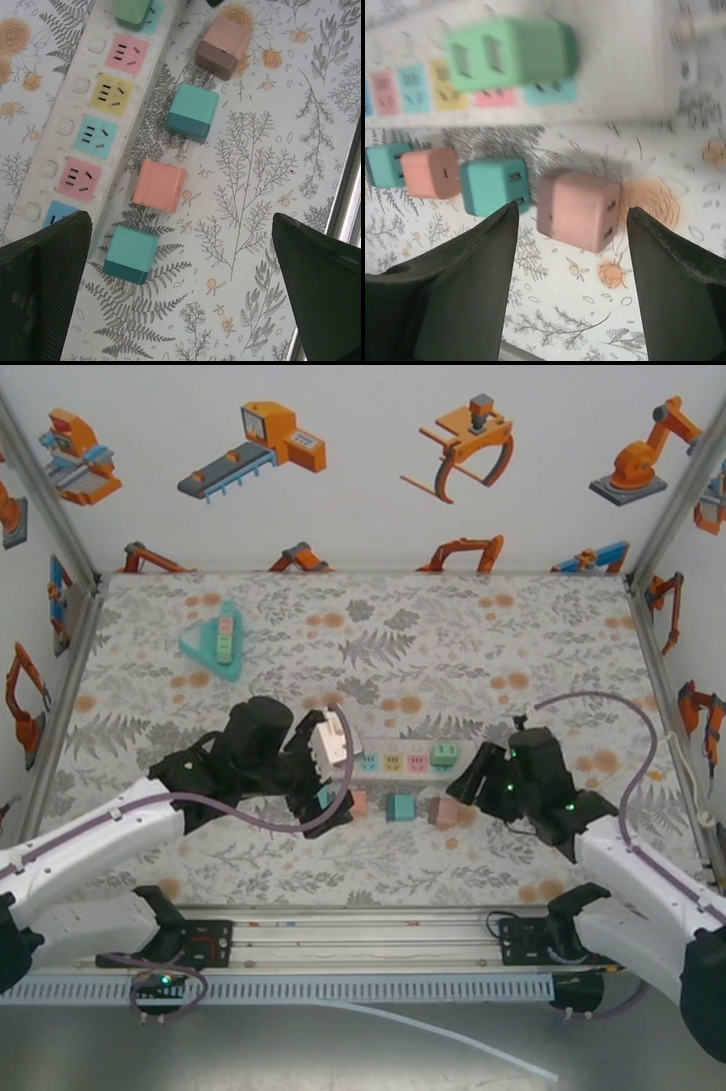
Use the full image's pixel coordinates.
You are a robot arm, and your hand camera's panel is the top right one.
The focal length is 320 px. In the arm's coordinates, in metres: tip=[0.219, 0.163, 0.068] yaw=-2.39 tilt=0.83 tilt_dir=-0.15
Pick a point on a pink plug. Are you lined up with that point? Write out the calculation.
Pink plug: at (579, 208)
Spot straight below the gripper: (607, 193)
Offset right in the image ≈ -0.015 m
Offset up in the image ≈ -0.010 m
Image right, in the arm's axes = (cos(yaw), sin(yaw)) = (cos(-2.39), sin(-2.39)) = (-0.731, -0.683)
Image up, in the arm's axes = (-sin(yaw), cos(yaw)) = (0.683, -0.731)
Move = offset right × image right + offset up × image up = -0.015 × (-0.731, -0.683) + (-0.010) × (0.683, -0.731) = (0.004, 0.018) m
Goal = tip + move = (0.219, 0.163) + (0.004, 0.018) = (0.223, 0.181) m
Length of the move = √(0.004² + 0.018²) = 0.018 m
Lined up (within 0.02 m)? 0.018 < 0.02, so yes
